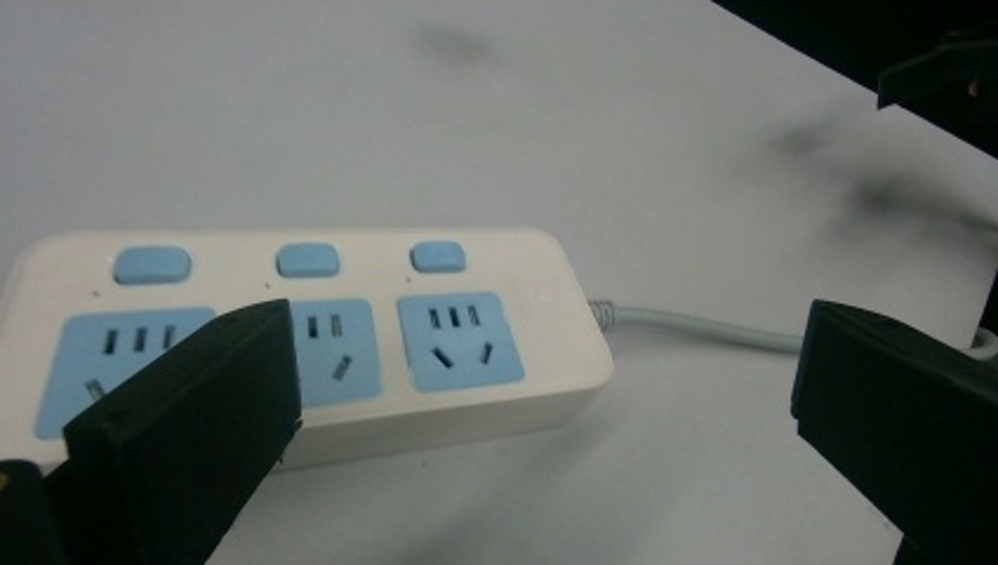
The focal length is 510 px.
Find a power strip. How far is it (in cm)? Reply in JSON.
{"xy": [453, 349], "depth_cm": 15.7}
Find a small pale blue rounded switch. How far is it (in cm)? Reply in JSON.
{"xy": [154, 264], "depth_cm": 14.7}
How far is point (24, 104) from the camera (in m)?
0.216
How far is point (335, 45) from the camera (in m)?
0.306
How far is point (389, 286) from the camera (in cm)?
16.8
